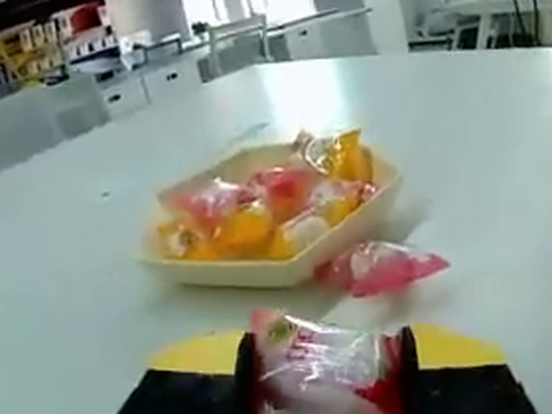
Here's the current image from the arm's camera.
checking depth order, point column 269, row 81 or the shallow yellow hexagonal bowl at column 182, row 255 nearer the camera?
It's the shallow yellow hexagonal bowl at column 182, row 255.
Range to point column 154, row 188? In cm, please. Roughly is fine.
Looks like 50 centimeters.
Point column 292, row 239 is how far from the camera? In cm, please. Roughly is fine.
Close to 25 centimeters.
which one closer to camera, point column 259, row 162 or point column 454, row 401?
I'd say point column 454, row 401.
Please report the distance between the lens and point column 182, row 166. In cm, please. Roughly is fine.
Looks like 54 centimeters.
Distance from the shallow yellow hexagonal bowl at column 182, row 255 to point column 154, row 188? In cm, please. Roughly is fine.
They're about 24 centimeters apart.
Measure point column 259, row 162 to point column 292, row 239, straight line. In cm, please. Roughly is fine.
About 18 centimeters, straight-line.
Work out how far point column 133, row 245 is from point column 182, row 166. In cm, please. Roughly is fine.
Roughly 19 centimeters in a straight line.
